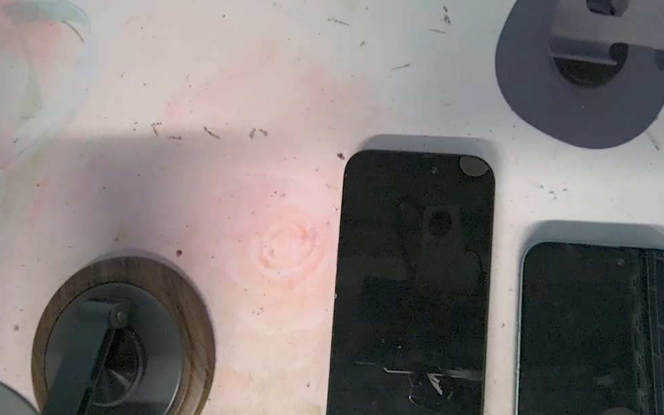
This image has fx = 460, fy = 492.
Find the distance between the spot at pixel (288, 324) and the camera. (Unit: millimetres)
235 millimetres

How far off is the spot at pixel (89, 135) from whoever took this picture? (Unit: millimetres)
263 millimetres

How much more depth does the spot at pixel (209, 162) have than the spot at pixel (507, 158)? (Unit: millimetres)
32 millimetres

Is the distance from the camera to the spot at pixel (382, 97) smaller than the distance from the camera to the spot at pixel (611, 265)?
no

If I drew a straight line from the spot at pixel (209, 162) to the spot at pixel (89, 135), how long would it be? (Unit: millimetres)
71 millimetres

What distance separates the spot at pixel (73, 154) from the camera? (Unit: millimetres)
265 millimetres

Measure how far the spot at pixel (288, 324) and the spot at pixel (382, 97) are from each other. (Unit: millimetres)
116 millimetres

